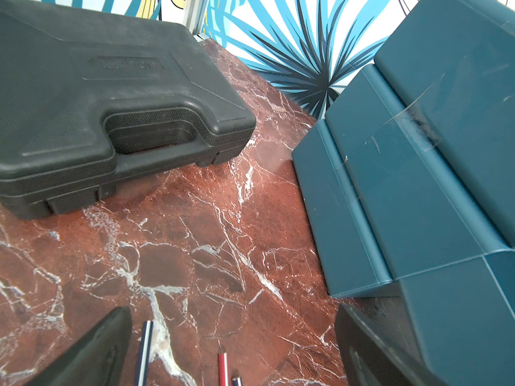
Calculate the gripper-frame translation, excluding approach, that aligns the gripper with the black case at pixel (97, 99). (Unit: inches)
4.3 inches left; 2.8 inches up.
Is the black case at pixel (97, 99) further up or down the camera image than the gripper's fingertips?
Up.
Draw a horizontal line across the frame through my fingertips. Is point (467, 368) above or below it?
Below.
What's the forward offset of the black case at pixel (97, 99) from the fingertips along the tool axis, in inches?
4.8 inches.
